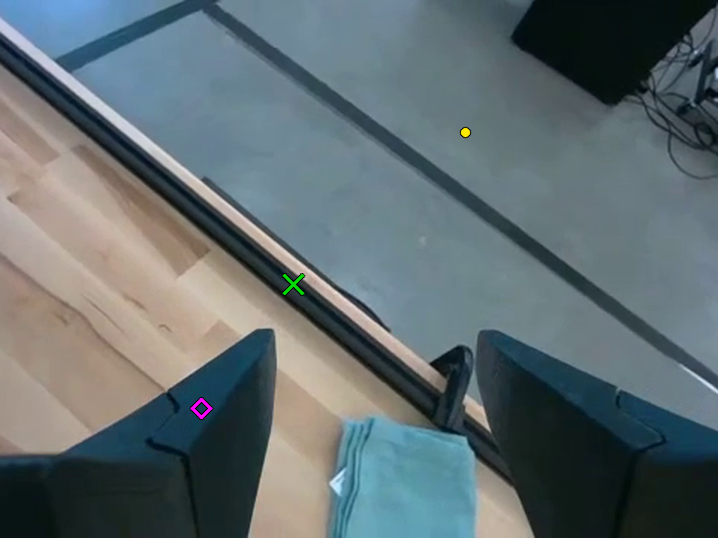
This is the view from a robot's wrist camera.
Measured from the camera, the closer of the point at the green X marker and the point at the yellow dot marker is the point at the green X marker.
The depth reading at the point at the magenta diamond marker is 0.07 metres.
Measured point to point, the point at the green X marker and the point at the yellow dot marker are 1.74 metres apart.
